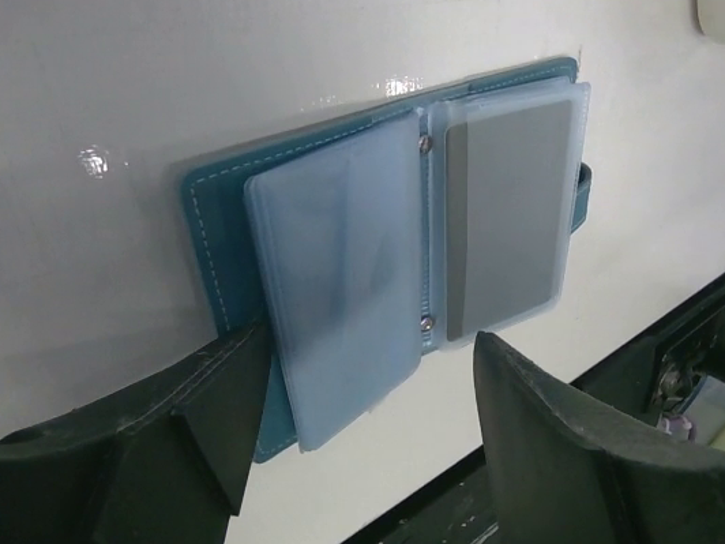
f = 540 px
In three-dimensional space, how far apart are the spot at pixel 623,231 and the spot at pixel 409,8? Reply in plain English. Measured point to point, the spot at pixel 623,231 and the spot at pixel 409,8 are 19.3 cm apart.
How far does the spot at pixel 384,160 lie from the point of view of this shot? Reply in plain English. The spot at pixel 384,160 is at a depth of 15.7 cm.
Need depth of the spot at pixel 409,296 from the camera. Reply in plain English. The spot at pixel 409,296 has a depth from the camera of 18.6 cm.
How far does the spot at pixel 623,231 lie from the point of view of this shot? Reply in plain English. In camera coordinates, the spot at pixel 623,231 has a depth of 28.5 cm.
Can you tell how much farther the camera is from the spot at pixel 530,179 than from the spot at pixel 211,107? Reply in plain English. Along the optical axis, the spot at pixel 530,179 is offset behind the spot at pixel 211,107 by 6.4 cm.
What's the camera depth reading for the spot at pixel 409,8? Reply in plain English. Relative to the camera, the spot at pixel 409,8 sits at a depth of 15.2 cm.
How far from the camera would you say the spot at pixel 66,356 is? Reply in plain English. The distance from the camera to the spot at pixel 66,356 is 13.3 cm.
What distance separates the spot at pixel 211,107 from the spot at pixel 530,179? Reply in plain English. The distance of the spot at pixel 211,107 from the spot at pixel 530,179 is about 11.7 cm.
